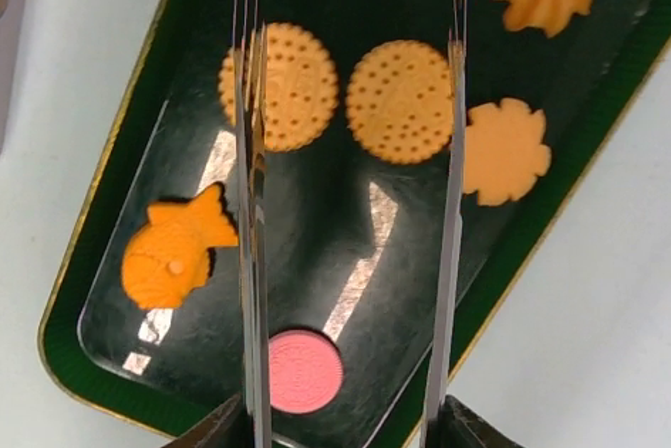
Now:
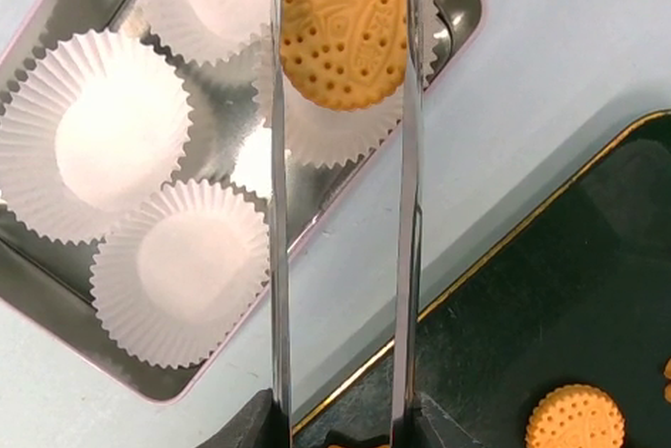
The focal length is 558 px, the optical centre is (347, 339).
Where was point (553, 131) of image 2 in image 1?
out of view
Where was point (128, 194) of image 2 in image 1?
out of view
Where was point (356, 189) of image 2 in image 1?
out of view
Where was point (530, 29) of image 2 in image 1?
out of view
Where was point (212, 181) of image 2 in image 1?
out of view
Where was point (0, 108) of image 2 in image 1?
out of view
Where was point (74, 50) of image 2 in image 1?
out of view
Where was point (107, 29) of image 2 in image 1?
out of view
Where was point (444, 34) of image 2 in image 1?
out of view
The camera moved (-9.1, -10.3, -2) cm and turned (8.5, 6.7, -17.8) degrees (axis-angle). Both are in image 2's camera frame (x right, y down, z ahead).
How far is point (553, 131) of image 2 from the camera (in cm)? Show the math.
Match in image 1: out of view, so can't triangulate
Depth by eye ≈ 24.3 cm
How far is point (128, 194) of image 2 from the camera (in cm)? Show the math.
Match in image 1: out of view, so can't triangulate
Depth by eye ≈ 21.5 cm
